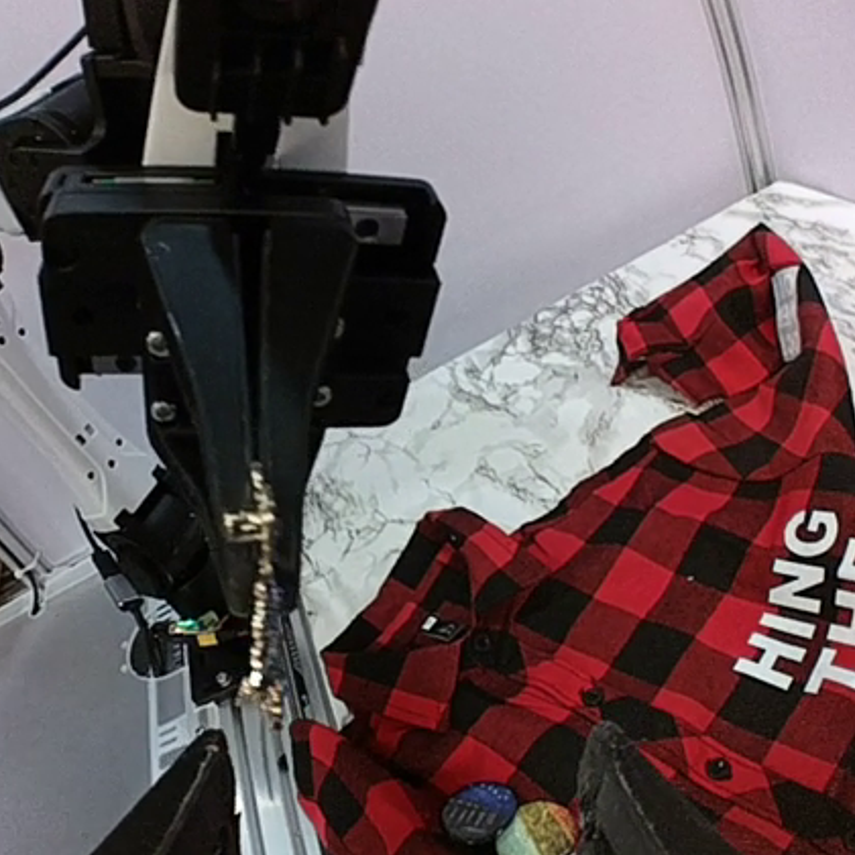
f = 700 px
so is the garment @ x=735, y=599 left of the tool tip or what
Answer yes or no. No.
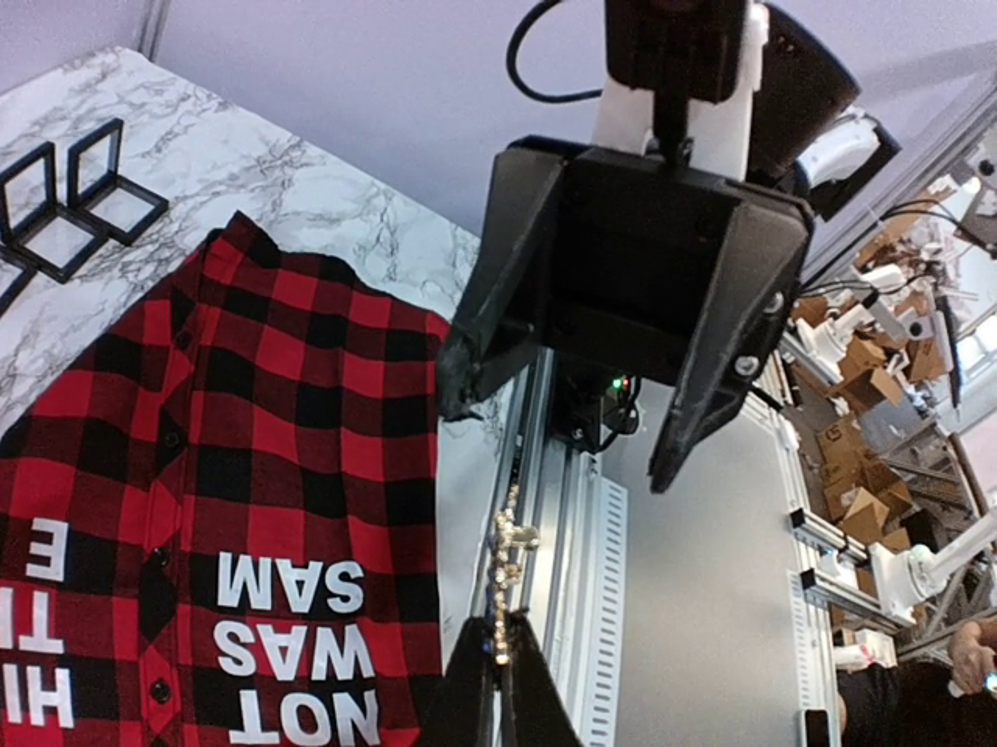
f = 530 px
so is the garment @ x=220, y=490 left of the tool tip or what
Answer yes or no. Yes.
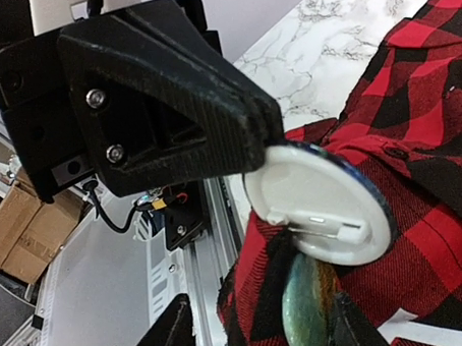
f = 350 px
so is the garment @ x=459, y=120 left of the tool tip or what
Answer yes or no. No.
